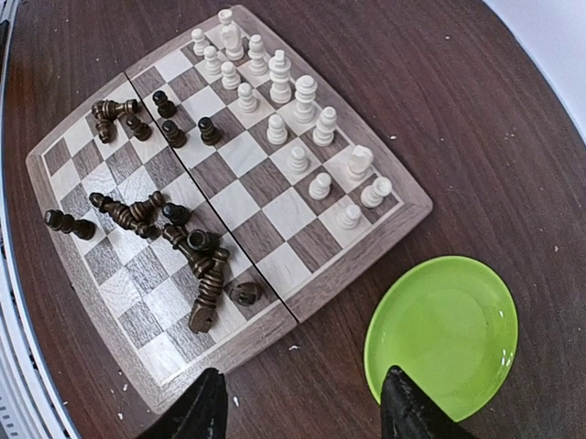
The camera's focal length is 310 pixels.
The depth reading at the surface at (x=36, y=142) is 26.7 cm.
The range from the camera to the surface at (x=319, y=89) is 25.8 cm.
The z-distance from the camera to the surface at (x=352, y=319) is 24.2 cm.
